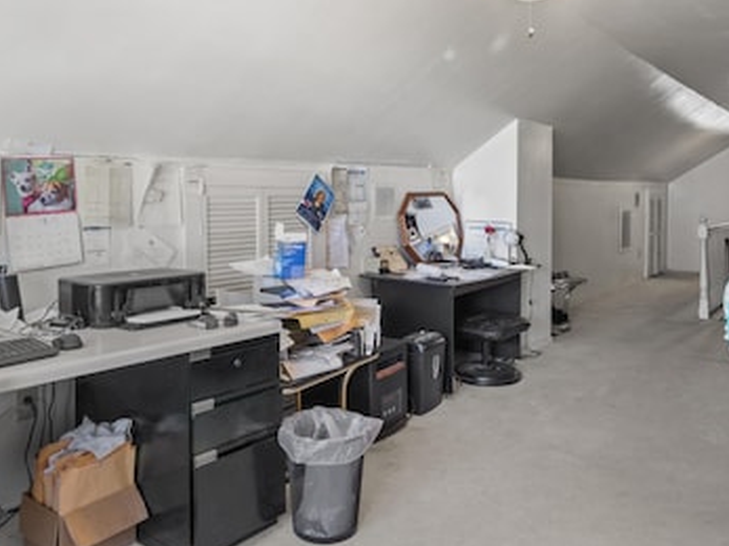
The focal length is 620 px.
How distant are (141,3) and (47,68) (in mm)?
445

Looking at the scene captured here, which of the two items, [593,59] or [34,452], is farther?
[593,59]

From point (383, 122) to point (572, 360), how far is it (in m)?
2.62

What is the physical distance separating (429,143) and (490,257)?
43.3 inches

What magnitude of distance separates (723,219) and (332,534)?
10199 millimetres

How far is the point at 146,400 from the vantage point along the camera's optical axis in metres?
2.37

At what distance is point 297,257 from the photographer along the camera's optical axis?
3.19 meters

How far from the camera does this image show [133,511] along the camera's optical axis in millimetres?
2373

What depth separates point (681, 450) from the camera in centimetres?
336

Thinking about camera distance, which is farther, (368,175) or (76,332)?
(368,175)

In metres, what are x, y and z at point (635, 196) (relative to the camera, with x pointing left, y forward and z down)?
(-4.16, 9.45, -1.20)

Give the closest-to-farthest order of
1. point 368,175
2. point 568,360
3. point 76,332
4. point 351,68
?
point 76,332, point 351,68, point 368,175, point 568,360

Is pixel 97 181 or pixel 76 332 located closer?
pixel 76 332

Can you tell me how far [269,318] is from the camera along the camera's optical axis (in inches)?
103

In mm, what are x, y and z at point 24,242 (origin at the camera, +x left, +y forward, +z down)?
(1427, 2592, -135)

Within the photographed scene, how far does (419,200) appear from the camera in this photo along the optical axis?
480 centimetres

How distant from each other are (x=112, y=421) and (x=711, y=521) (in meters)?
2.45

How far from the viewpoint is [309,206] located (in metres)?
3.81

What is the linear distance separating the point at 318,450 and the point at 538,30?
291 centimetres

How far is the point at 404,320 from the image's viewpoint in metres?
4.36

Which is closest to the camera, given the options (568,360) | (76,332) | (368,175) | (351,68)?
(76,332)

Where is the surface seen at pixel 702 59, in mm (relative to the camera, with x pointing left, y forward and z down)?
(-2776, 4941, -1758)

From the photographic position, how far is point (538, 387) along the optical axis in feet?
14.5
